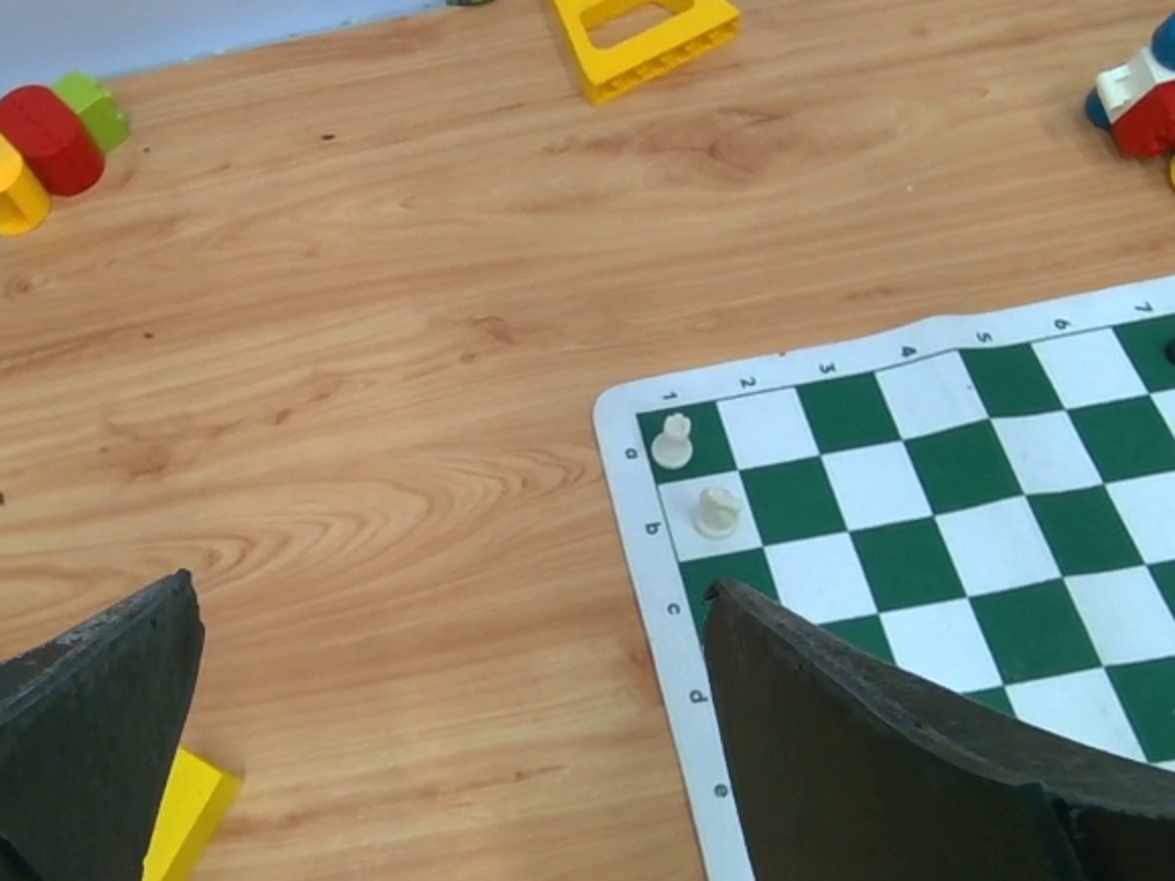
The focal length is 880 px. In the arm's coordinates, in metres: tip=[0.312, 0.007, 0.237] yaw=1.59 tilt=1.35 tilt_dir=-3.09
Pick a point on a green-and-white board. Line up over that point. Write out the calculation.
Green-and-white board: pixel (991, 478)
Spot straight below the gripper: (536, 787)
Gap right in the picture ≈ 0.201 m
Gap up in the picture ≈ 0.124 m
Picture right, in the arm's axes = (cos(yaw), sin(yaw)) = (cos(1.59), sin(1.59)) = (-0.019, 1.000)
Picture up, in the arm's axes = (-sin(yaw), cos(yaw)) = (-1.000, -0.019)
Move = gap right × picture right + gap up × picture up = 0.201 × (-0.019, 1.000) + 0.124 × (-1.000, -0.019) = (-0.128, 0.199) m
Goal = tip + move = (0.312, 0.007) + (-0.128, 0.199) = (0.184, 0.206) m
Length of the move = √((-0.128)² + 0.199²) = 0.237 m
Lined up to begin with (within 0.02 m)? 0.237 ≥ 0.02, so no
